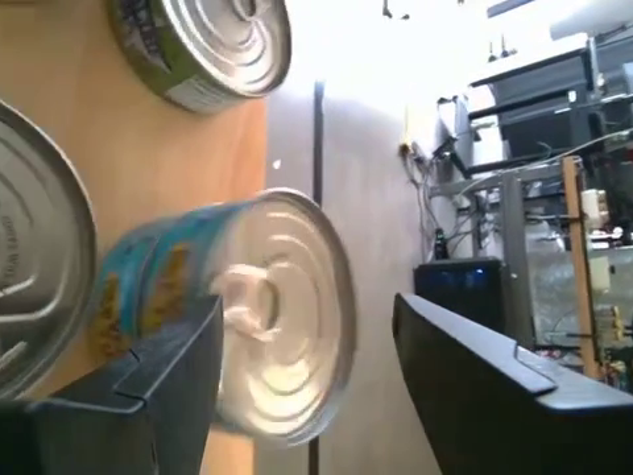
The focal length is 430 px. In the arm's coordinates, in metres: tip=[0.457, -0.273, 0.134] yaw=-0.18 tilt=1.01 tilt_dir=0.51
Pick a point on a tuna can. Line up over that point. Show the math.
Tuna can: pixel (206, 46)
Where the gripper would land: (240, 314)
Gap right in the picture ≈ 0.008 m (measured parallel to the ground, though from here the point appears left of the landing spot)
Gap up in the picture ≈ 0.108 m
Picture right, in the arm's axes = (cos(yaw), sin(yaw)) = (cos(-0.18), sin(-0.18)) = (0.984, -0.179)
Picture up, in the arm's axes = (-sin(yaw), cos(yaw)) = (0.179, 0.984)
Move = gap right · picture right + gap up · picture up = 0.008 · (0.984, -0.179) + 0.108 · (0.179, 0.984) = (0.027, 0.105) m
New position = tip + move = (0.457, -0.273) + (0.027, 0.105) = (0.484, -0.168) m
Length of the move = √(0.027² + 0.105²) = 0.108 m
Lined up before moving (within 0.02 m)? 0.108 ≥ 0.02, so no
